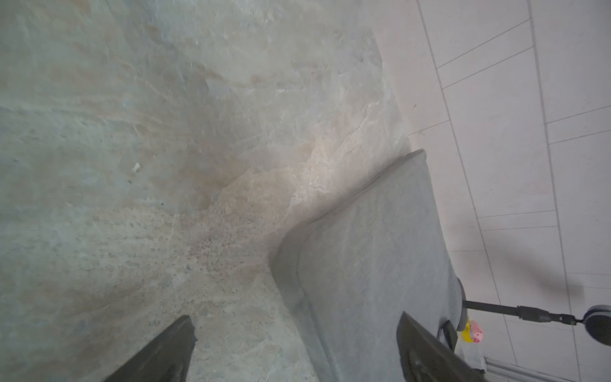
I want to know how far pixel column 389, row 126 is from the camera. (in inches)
Around 14.9in
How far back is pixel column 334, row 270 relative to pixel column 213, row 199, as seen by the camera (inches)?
Around 1.3in
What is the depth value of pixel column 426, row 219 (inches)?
Around 13.7in
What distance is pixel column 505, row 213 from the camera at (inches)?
Around 18.2in
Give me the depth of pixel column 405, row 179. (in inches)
Around 12.3in
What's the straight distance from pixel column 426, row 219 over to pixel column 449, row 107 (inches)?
Around 9.0in
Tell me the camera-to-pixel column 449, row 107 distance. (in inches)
Around 16.4in
